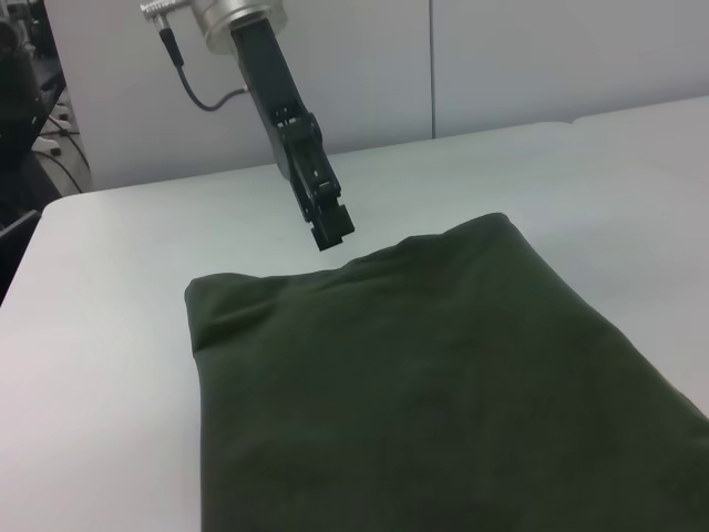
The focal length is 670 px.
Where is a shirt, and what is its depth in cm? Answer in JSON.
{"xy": [421, 388], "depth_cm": 36.5}
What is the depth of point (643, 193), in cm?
59.2
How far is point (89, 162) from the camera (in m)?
0.74
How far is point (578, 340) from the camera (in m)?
0.39
